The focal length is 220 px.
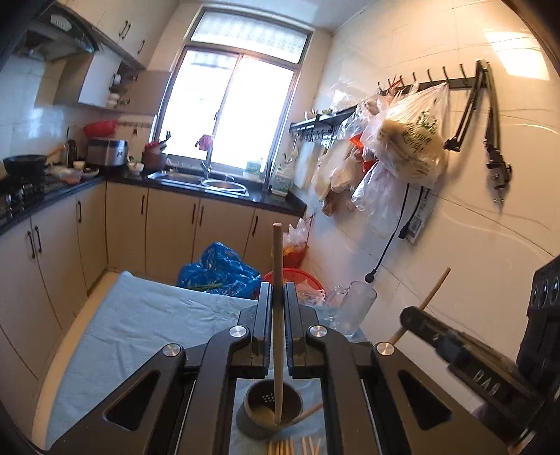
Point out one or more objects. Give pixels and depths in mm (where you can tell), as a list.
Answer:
- chopstick [277, 266]
- dark holder [270, 413]: 235 mm

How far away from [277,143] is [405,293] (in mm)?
1628

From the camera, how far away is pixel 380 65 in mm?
756

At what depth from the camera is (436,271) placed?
1.579 feet

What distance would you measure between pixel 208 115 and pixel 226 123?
18.7 centimetres

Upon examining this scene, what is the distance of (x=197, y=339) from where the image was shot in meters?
0.392

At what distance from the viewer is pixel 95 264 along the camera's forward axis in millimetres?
1106

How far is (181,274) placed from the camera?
2.529 feet

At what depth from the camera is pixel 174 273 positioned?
144.0 centimetres

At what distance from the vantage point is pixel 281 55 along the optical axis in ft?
5.072

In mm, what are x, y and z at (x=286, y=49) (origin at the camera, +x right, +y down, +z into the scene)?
(78, -1785, 1524)

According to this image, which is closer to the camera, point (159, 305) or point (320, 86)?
point (159, 305)

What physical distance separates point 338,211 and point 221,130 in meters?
1.316

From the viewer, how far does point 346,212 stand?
3.237 ft

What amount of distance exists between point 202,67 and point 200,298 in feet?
6.600

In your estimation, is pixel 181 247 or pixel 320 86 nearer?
pixel 181 247

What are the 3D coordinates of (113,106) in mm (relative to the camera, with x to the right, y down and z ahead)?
(-1409, -1082, 1190)

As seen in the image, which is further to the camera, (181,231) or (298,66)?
(298,66)
